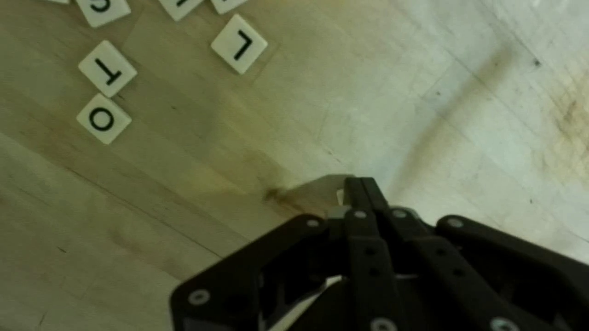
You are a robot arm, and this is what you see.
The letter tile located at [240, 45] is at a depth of 15 centimetres.
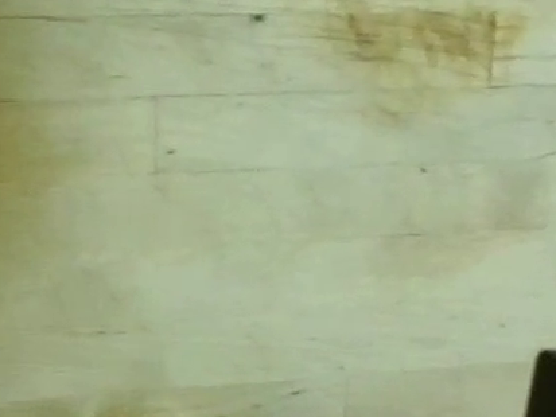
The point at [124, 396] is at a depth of 31 centimetres.
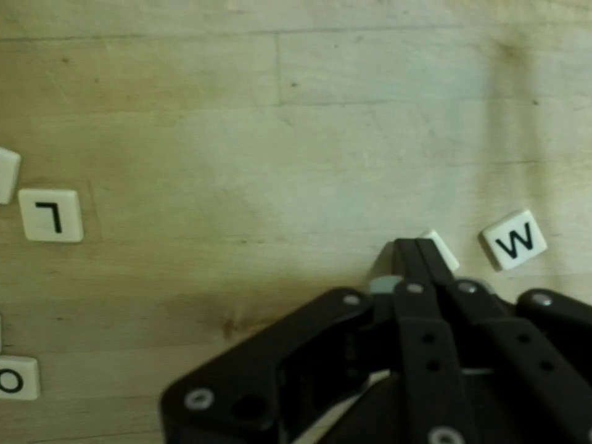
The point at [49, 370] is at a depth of 19 centimetres.
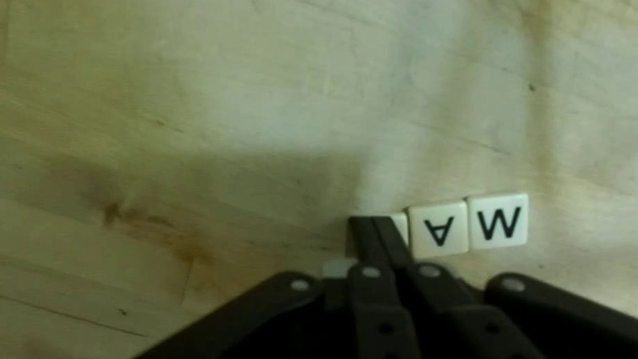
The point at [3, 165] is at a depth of 17 centimetres.
